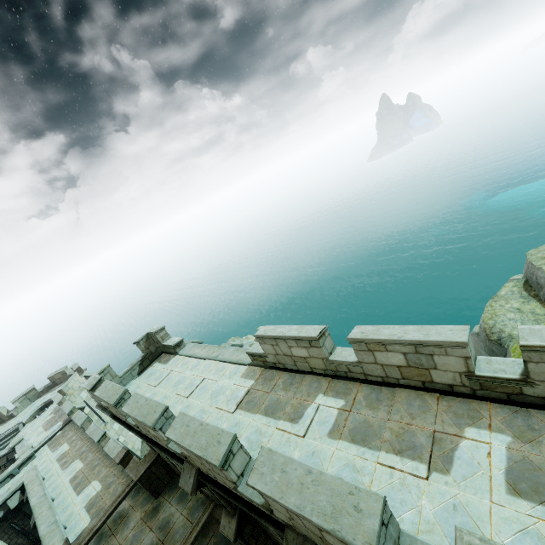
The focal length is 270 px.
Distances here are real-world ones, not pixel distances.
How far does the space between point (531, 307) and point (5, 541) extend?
107ft

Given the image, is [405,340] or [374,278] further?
[374,278]

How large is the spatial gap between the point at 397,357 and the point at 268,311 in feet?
228

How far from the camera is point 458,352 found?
507 cm

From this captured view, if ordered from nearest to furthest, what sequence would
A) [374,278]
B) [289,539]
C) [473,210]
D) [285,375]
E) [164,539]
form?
[289,539], [285,375], [164,539], [374,278], [473,210]

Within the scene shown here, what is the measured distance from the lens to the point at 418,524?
4184 millimetres

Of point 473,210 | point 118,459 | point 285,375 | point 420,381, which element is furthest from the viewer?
point 473,210

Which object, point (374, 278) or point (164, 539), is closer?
point (164, 539)

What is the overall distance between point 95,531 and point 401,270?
64752mm

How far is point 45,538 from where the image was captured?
12844mm

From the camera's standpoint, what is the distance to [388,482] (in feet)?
15.9

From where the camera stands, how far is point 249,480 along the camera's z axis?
15.2ft

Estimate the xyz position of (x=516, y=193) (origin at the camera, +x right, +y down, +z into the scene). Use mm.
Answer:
(52851, -17064, 59031)

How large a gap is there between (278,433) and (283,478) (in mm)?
2507

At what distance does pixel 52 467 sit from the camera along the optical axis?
735 inches

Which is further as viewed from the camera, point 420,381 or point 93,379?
point 93,379

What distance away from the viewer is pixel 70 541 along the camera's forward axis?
1280cm

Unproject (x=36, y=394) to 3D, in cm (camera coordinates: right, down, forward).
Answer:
(-2675, 1383, 3084)

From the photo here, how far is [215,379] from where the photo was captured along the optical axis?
32.9 ft

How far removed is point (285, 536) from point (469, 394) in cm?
434

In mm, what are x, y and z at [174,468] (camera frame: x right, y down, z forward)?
(-4503, 8987, 12477)

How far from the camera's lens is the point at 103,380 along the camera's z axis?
38.5 ft

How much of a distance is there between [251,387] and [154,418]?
9.41 ft
